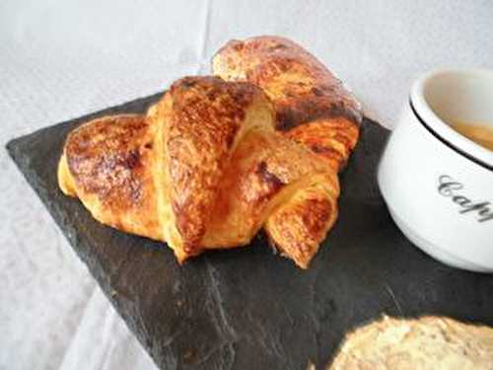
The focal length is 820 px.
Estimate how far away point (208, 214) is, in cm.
34.0
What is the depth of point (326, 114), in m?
0.400
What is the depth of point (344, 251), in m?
0.383
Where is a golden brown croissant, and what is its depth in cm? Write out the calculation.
Location: (202, 174)
Edges: (64, 150), (338, 193)
Apparent span = √((338 - 64)² + (193 - 150)²) = 277 px
Real span ≈ 12.0 cm
Distance = focal length × real span / apparent span = 820 × 12.0 / 277 = 35.5 cm
